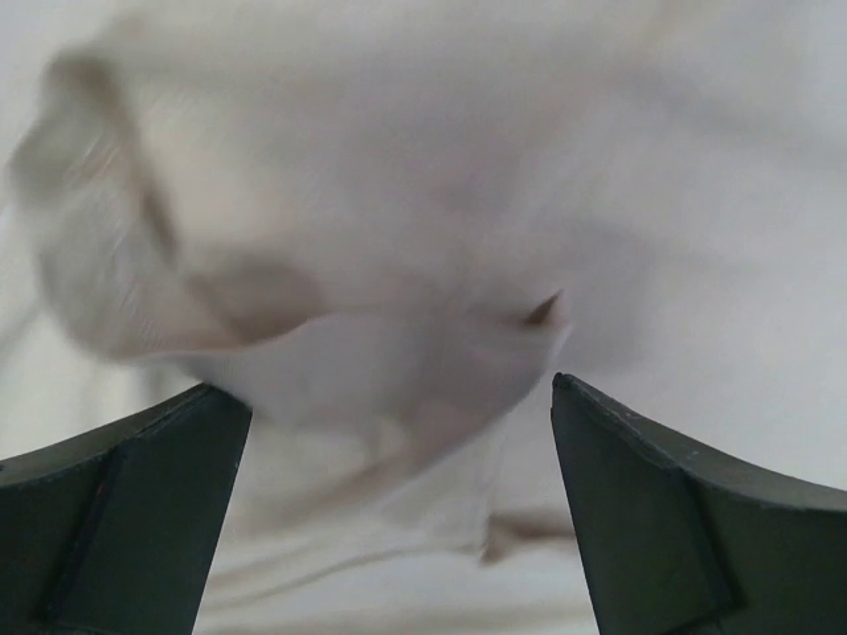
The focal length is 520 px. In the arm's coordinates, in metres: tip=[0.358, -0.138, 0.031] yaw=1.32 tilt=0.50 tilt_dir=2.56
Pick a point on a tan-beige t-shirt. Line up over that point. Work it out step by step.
Tan-beige t-shirt: at (437, 197)
Spot straight below the gripper: (394, 356)
Error right in the picture ≈ 0.013 m
Error up in the picture ≈ 0.049 m
Picture right, in the arm's axes = (cos(yaw), sin(yaw)) = (cos(1.32), sin(1.32)) = (0.248, 0.969)
Picture up, in the arm's axes = (-sin(yaw), cos(yaw)) = (-0.969, 0.248)
Move = error right × picture right + error up × picture up = 0.013 × (0.248, 0.969) + 0.049 × (-0.969, 0.248) = (-0.044, 0.025) m
Goal = tip + move = (0.358, -0.138) + (-0.044, 0.025) = (0.314, -0.113) m
Length of the move = √((-0.044)² + 0.025²) = 0.051 m
Lined up before moving (within 0.02 m)? 0.051 ≥ 0.02, so no
